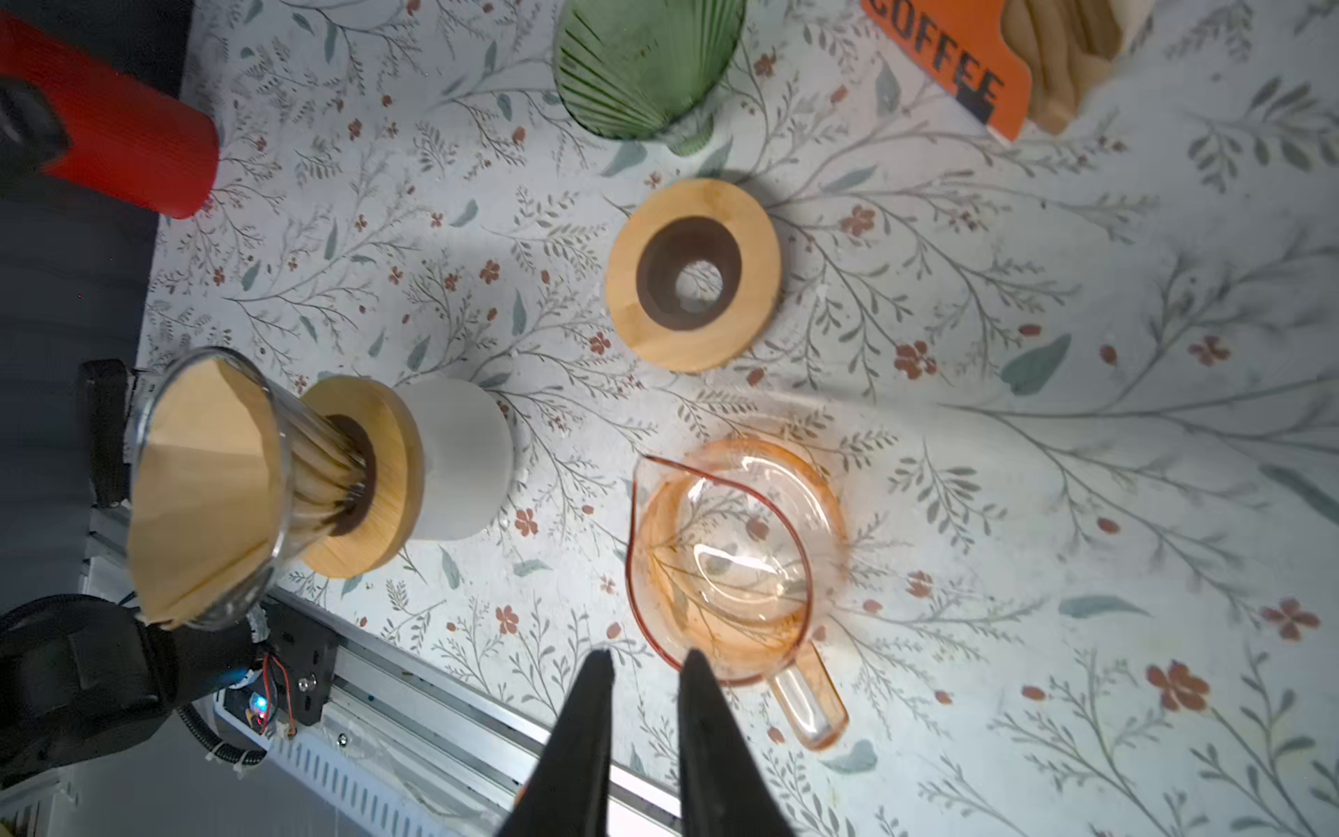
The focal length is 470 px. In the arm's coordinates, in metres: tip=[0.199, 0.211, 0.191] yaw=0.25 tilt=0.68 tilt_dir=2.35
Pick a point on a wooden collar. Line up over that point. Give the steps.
Wooden collar: pixel (395, 472)
Spot straight below the gripper: (763, 539)
Gap right in the image ≈ -0.163 m
Gap up in the image ≈ 0.036 m
Image right, in the arm's axes = (cos(yaw), sin(yaw)) = (cos(0.25), sin(0.25)) = (0.969, 0.247)
Image up, in the arm's axes = (-sin(yaw), cos(yaw)) = (-0.247, 0.969)
Move = gap right * image right + gap up * image up = -0.163 * (0.969, 0.247) + 0.036 * (-0.247, 0.969) = (-0.167, -0.005) m
Goal = tip + move = (0.199, 0.211) + (-0.167, -0.005) = (0.032, 0.206) m
Distance to move = sqrt((-0.167)^2 + (-0.005)^2) = 0.167 m
Lined up before moving (within 0.02 m)? 0.167 >= 0.02, so no
